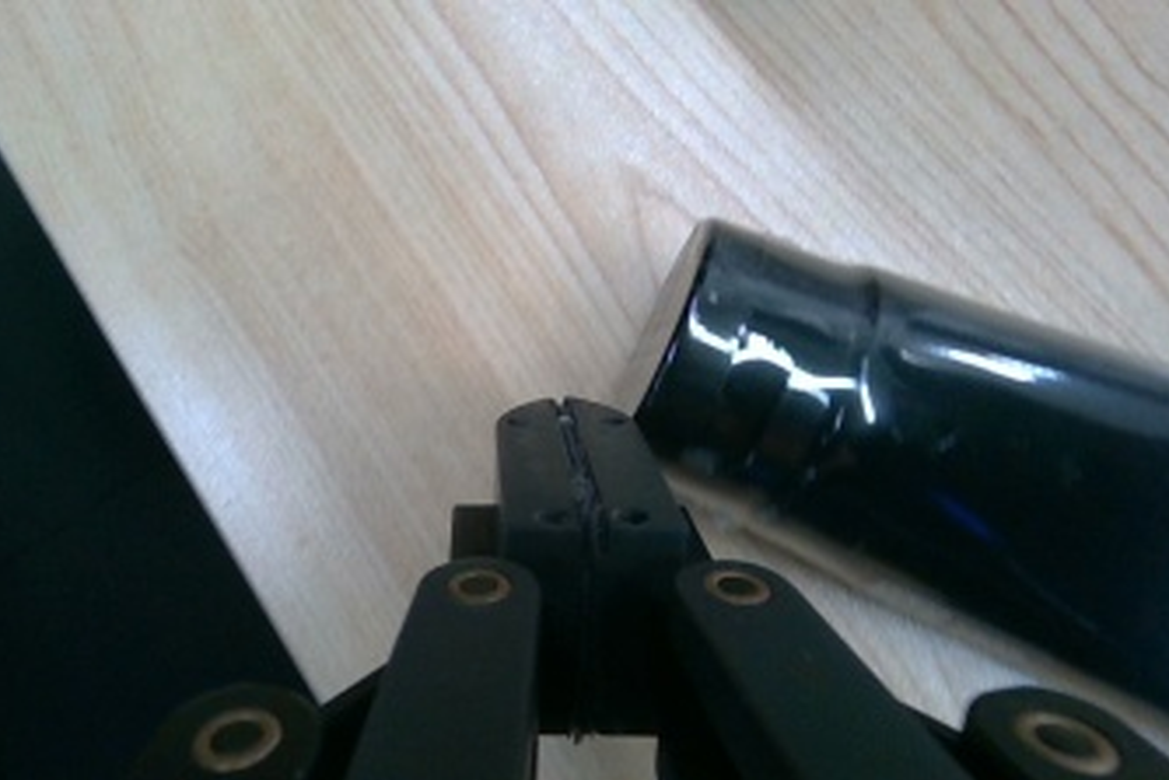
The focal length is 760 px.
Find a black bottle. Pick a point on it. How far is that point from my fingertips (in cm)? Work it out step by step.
Where the fingertips would meet: at (555, 463), depth ≈ 11.2 cm
Black bottle: at (1006, 459), depth ≈ 9.7 cm
Ahead = object depth - fingertip depth = 9.7 - 11.2 = -1.5 cm
Right of the fingertips ≈ 5.7 cm
Down from the fingertips ≈ -0.1 cm
Total distance = √(ahead² + right² + down²) = √((-1.5)² + 5.7² + (-0.1)²) = 5.9 cm
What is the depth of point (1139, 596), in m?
0.097
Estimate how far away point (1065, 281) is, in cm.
12.3
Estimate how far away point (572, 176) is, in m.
0.138
